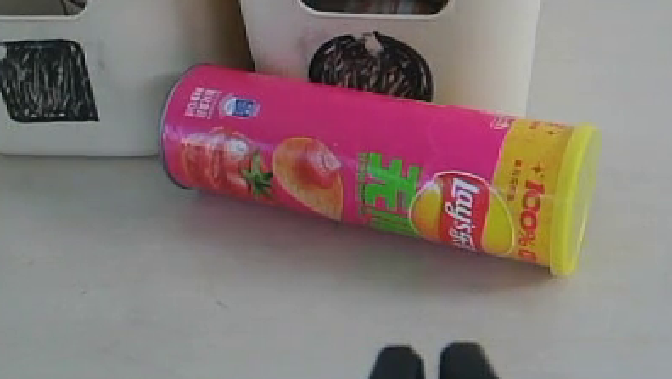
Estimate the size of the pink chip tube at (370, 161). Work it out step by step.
True size ~ 21.2 cm
Edge pixels: (162, 122), (589, 203)
Apparent size = sqrt((589 - 162)**2 + (203 - 122)**2) = 435 px
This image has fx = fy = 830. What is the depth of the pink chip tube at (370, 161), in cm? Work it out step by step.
Distance from the camera = focal length * true size / apparent size = 830 * 21.2 / 435 = 40.5 cm
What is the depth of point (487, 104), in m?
0.459
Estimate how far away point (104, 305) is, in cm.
38.6
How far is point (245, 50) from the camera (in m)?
0.506
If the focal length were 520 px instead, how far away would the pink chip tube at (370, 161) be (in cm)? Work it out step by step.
Distance from the camera = focal length * true size / apparent size = 520 * 21.2 / 435 = 25.3 cm
